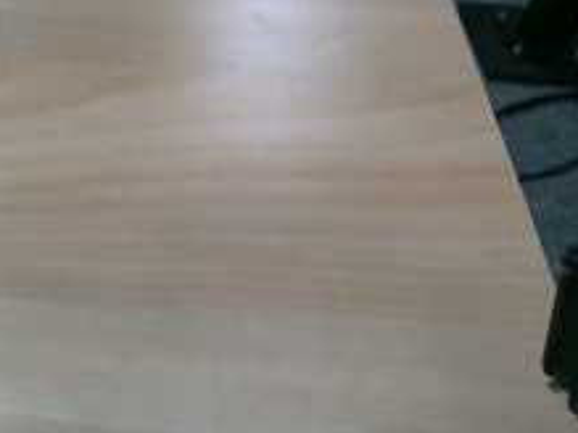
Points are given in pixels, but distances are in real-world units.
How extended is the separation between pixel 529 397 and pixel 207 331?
0.07 m

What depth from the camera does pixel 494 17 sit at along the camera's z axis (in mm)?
1520

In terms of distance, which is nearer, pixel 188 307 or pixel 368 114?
pixel 188 307

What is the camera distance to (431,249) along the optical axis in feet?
0.49

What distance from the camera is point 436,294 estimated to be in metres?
0.14

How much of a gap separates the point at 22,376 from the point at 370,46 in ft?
0.50

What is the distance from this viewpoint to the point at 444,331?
0.445ft

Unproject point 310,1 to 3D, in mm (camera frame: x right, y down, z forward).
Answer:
(7, -79, 215)

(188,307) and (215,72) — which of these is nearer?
(188,307)

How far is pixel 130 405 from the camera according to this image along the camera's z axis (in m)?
0.11

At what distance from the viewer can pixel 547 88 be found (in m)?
1.39

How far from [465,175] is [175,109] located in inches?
3.37

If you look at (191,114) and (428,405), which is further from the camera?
(191,114)

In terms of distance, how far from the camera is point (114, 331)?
12.3 cm

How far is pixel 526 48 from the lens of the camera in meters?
1.45

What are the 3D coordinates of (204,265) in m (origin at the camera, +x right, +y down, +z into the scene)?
(-0.021, 0.012, 0.137)

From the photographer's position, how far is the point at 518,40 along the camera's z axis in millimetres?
1463

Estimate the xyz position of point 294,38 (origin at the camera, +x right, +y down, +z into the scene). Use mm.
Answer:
(1, -61, 200)

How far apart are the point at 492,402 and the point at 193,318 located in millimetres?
66

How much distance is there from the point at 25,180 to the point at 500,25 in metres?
1.55

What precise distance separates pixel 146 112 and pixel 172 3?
59mm
